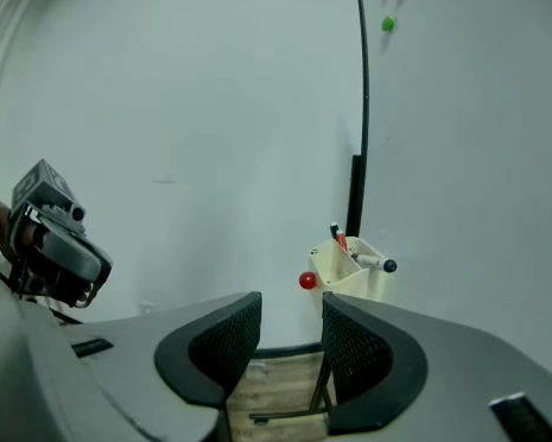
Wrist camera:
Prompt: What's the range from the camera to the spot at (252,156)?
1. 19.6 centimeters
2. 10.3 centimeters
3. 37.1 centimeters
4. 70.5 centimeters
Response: 4. 70.5 centimeters

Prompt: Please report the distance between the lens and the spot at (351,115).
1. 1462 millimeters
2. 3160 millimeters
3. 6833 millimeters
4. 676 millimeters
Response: 4. 676 millimeters

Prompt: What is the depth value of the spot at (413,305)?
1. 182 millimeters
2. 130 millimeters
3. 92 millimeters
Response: 1. 182 millimeters

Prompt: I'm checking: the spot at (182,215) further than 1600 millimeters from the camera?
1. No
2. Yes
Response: 1. No

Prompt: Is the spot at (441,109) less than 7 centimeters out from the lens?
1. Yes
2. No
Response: 2. No

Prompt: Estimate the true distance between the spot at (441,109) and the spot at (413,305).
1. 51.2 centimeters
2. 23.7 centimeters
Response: 2. 23.7 centimeters

